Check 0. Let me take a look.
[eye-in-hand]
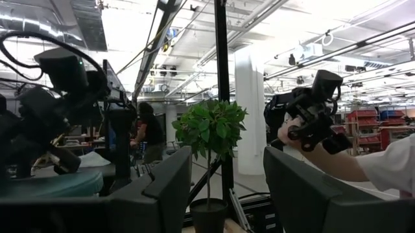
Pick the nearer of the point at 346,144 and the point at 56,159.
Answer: the point at 56,159
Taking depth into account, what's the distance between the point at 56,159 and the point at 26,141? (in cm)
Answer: 4.9 centimeters
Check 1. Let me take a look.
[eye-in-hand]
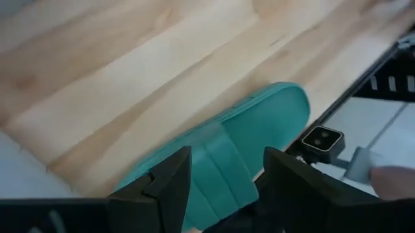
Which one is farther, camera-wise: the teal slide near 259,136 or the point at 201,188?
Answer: the teal slide near 259,136
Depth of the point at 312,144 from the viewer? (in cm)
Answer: 33.0 centimeters
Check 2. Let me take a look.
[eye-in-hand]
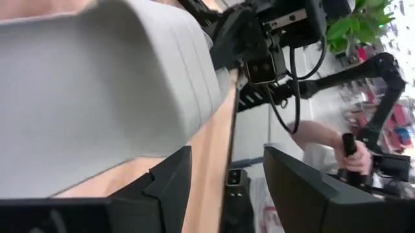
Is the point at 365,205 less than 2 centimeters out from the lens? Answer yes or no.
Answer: no
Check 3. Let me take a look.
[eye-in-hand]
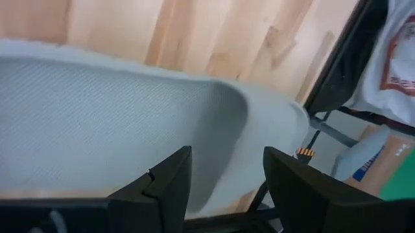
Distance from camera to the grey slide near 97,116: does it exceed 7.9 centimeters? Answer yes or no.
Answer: yes
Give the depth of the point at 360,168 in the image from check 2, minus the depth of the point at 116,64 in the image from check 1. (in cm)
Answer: 37.3 centimeters
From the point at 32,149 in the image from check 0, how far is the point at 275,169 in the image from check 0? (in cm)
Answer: 37.6 centimeters
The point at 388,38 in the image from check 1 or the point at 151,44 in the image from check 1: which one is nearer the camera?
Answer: the point at 151,44 in the image from check 1
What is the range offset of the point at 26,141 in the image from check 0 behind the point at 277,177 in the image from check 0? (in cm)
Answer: 22.8 centimeters
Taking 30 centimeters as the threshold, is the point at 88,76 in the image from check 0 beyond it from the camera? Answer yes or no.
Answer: yes
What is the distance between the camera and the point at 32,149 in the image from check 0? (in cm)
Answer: 31.7 centimeters
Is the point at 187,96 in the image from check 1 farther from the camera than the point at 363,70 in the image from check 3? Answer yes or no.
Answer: no
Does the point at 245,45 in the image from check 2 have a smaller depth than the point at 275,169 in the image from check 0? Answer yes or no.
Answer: no
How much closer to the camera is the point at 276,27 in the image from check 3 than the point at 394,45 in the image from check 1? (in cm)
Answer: 30.0 centimeters
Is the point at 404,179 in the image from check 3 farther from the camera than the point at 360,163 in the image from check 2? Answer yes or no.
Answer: yes
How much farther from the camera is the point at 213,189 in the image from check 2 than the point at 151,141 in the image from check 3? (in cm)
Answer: 36.2 centimeters
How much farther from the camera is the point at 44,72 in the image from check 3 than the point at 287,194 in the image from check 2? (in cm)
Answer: 2.5 centimeters
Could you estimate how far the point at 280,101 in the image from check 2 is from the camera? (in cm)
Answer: 91.5 centimeters
